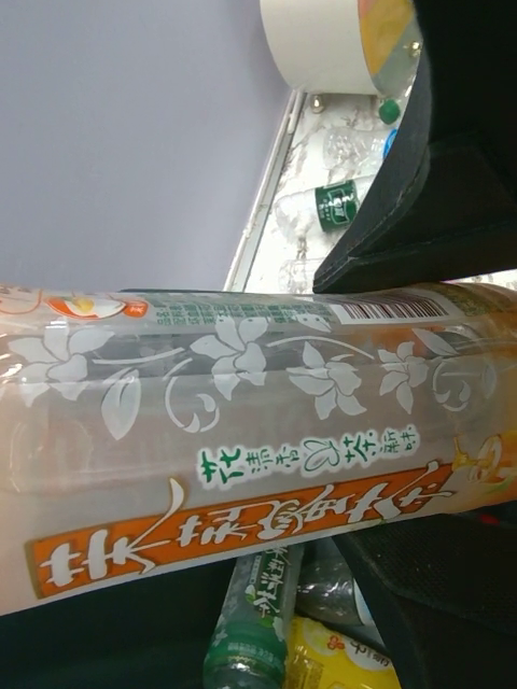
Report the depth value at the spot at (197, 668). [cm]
37.1
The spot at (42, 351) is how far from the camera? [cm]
7.4
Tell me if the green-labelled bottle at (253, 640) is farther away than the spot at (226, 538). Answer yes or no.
yes
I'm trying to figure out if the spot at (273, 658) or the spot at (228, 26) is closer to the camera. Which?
spot at (273, 658)
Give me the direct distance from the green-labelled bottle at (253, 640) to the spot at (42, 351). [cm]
35.2
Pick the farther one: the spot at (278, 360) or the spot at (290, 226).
spot at (290, 226)
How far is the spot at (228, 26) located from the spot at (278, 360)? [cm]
79.4
